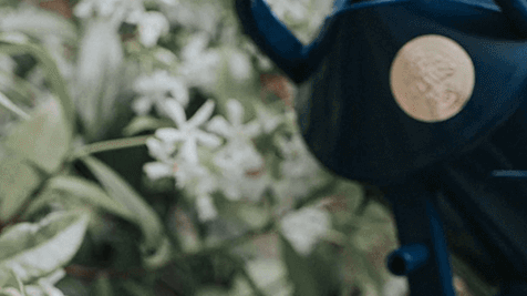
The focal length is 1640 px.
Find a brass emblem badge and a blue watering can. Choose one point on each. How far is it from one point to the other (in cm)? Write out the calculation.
Brass emblem badge: at (432, 78), depth ≈ 59.8 cm
Blue watering can: at (455, 162), depth ≈ 62.0 cm
Difference across the image ≈ 3.0 cm
Depth difference = 62.0 − 59.8 = 2.2 cm
Distance = √(difference across the image² + depth difference²) = √(3.0² + 2.2²) = 3.7 cm
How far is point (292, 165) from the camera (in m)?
0.754
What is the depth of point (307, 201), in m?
0.763
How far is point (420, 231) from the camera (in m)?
0.635
